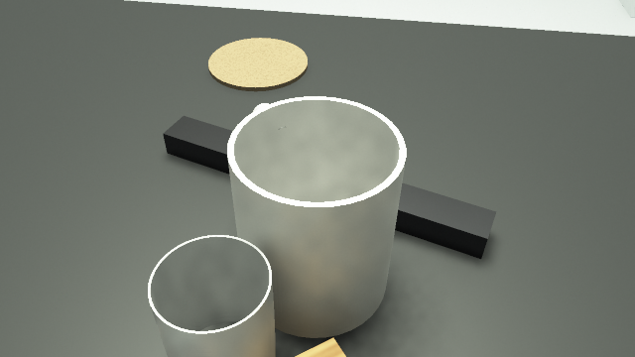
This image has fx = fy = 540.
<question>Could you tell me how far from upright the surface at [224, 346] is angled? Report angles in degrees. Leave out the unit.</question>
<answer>0</answer>
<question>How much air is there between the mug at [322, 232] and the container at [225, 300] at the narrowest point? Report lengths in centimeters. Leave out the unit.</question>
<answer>0.7</answer>
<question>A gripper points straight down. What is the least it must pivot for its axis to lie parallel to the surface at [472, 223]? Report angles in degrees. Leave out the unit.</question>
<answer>90</answer>
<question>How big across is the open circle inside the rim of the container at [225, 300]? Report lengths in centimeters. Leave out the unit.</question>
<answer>4.9</answer>
